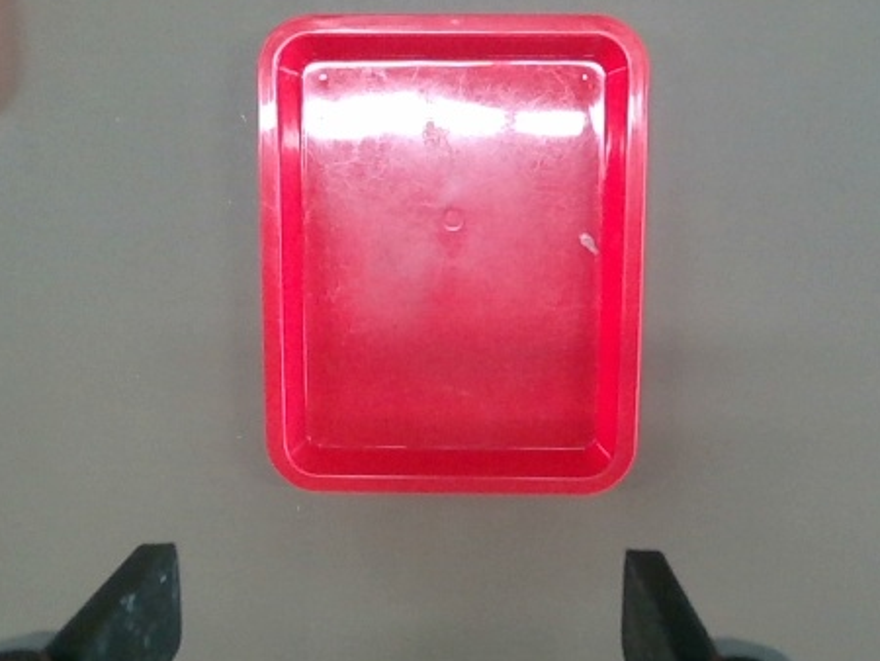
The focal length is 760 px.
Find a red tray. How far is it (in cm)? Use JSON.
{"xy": [450, 161], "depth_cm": 54.5}
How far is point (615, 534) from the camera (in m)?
0.576
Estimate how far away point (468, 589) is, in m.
0.584
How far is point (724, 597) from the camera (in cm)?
58.0
